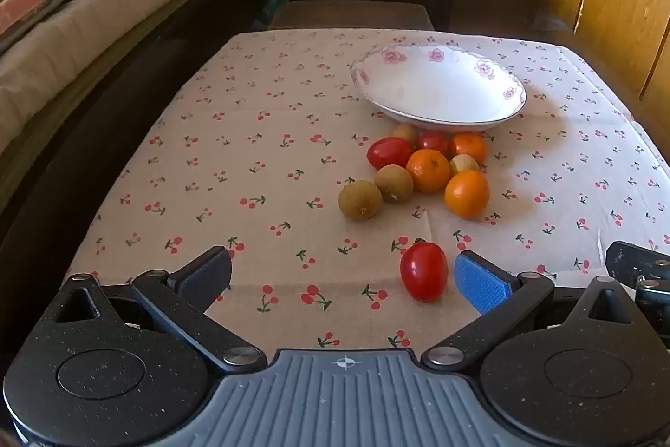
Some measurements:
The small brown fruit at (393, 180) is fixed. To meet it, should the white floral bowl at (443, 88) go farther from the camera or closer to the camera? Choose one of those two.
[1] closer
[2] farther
[1] closer
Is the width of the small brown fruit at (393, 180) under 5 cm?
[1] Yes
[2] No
[1] Yes
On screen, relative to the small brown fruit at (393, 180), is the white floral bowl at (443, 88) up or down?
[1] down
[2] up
[2] up
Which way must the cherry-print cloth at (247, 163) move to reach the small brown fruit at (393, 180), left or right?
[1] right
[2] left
[1] right
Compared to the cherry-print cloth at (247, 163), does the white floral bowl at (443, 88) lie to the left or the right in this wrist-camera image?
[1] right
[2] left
[1] right
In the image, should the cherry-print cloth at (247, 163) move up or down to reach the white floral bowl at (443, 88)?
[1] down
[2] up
[2] up
